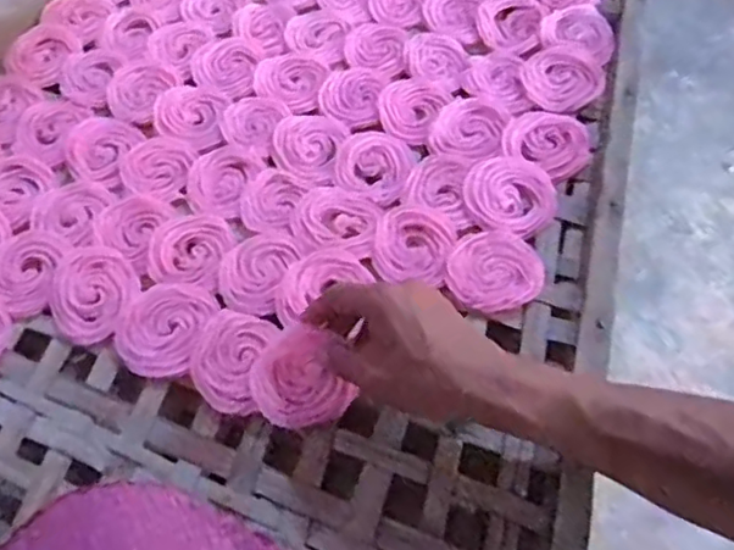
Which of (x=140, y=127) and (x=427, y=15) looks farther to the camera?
(x=427, y=15)

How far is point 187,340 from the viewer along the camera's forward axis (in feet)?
1.685

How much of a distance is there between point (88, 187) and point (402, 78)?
311 mm

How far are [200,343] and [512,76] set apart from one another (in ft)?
1.238

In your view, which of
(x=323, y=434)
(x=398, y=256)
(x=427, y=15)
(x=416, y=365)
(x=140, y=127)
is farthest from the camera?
(x=427, y=15)

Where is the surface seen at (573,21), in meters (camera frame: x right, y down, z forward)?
(0.202, -0.254, 0.669)

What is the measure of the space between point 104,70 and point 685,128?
1559mm

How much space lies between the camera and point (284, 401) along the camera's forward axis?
0.489 meters

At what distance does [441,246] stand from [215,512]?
256mm

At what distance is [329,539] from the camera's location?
462 mm

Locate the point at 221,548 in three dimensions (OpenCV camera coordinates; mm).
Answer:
(-94, 168, 450)

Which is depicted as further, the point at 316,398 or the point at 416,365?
the point at 316,398

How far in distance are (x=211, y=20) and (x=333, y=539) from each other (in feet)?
1.667

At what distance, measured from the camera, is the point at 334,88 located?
25.39 inches

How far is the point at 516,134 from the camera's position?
1.983ft

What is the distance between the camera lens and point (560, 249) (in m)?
0.566

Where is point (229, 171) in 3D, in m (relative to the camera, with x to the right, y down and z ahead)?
(-0.124, -0.094, 0.594)

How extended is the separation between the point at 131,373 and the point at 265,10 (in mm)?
405

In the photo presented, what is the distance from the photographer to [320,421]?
19.22 inches

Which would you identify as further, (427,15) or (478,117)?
(427,15)

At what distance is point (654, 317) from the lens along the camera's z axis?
59.24 inches

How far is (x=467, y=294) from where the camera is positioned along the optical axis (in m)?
0.533

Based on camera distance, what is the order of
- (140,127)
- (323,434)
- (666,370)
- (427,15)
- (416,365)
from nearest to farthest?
(416,365)
(323,434)
(140,127)
(427,15)
(666,370)
